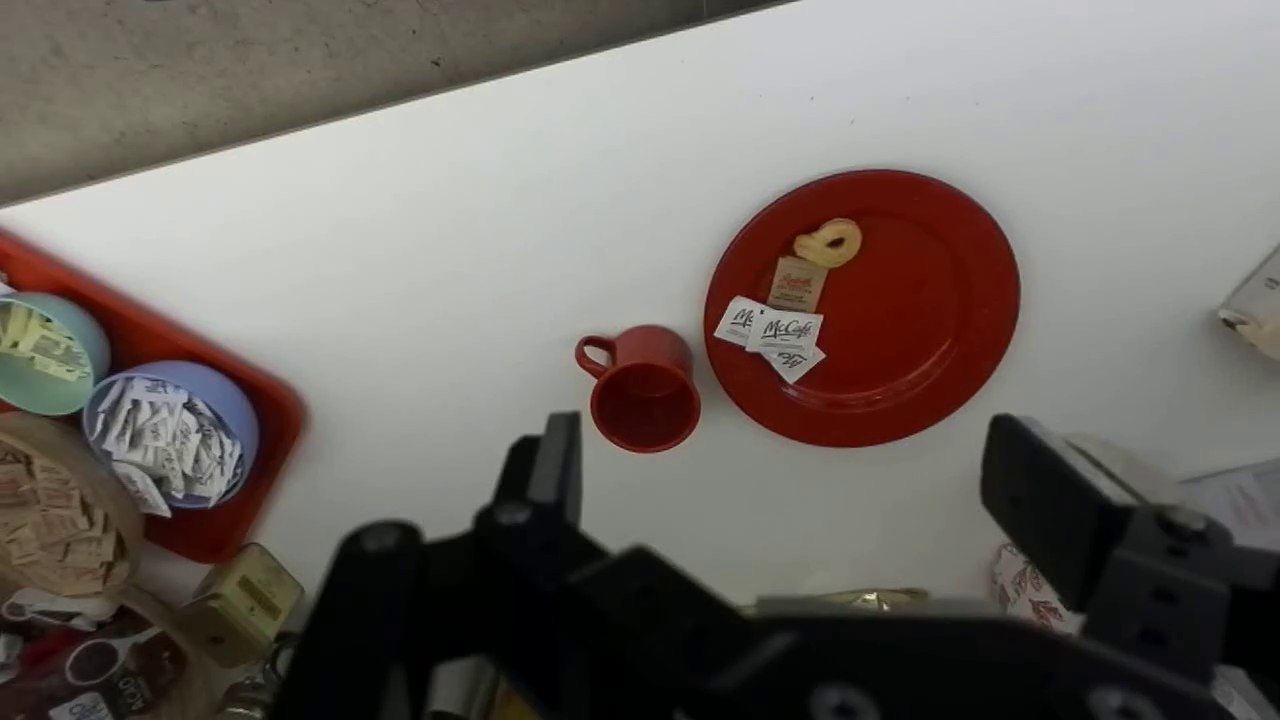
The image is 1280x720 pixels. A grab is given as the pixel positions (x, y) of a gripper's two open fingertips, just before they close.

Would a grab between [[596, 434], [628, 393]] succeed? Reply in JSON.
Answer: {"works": true}

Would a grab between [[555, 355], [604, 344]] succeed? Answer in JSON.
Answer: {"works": false, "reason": "misses"}

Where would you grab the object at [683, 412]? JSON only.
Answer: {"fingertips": [[629, 321], [635, 379]]}

